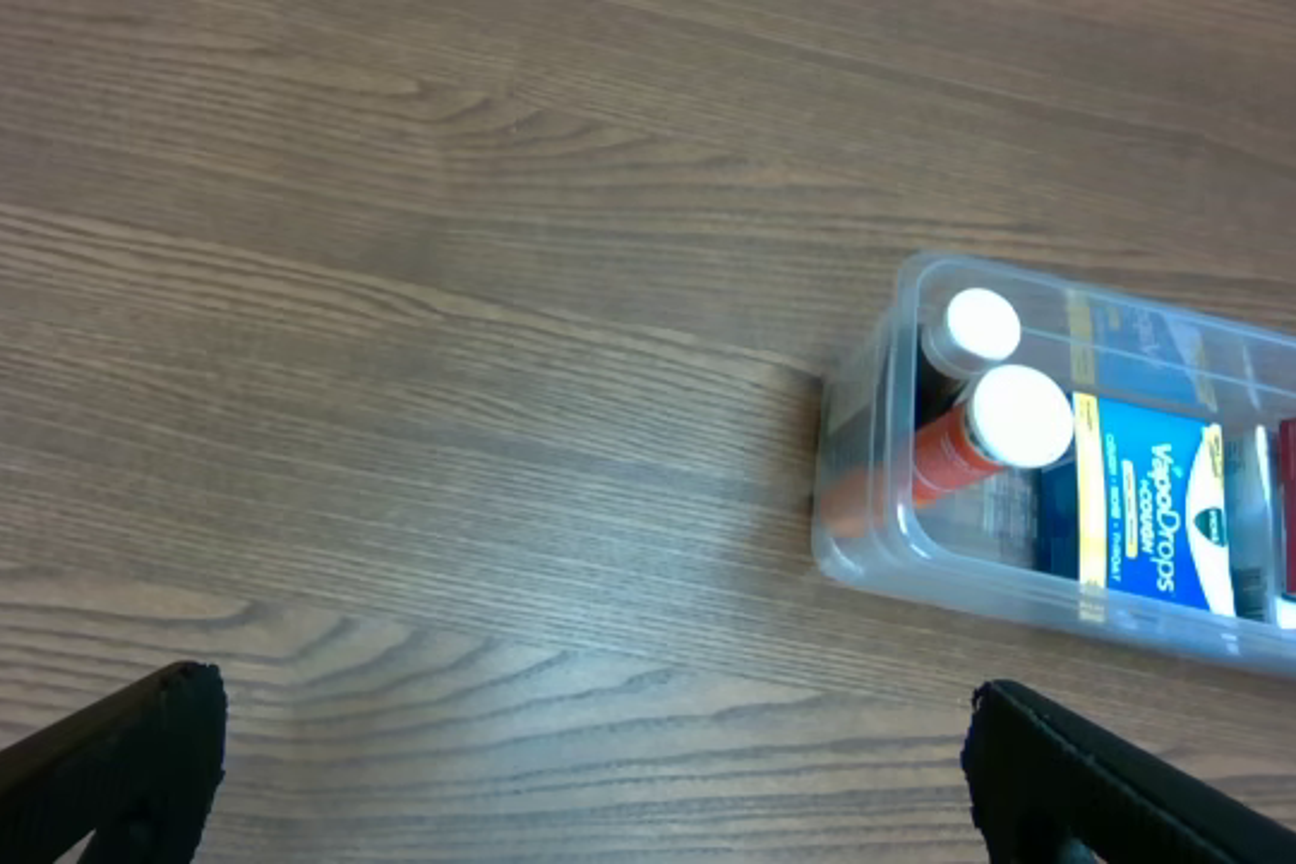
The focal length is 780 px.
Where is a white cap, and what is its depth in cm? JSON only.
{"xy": [970, 337], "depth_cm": 28.7}
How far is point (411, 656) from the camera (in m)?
0.329
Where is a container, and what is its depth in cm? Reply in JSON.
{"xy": [1143, 351], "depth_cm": 34.5}
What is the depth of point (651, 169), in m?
0.428
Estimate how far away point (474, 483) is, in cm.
35.6
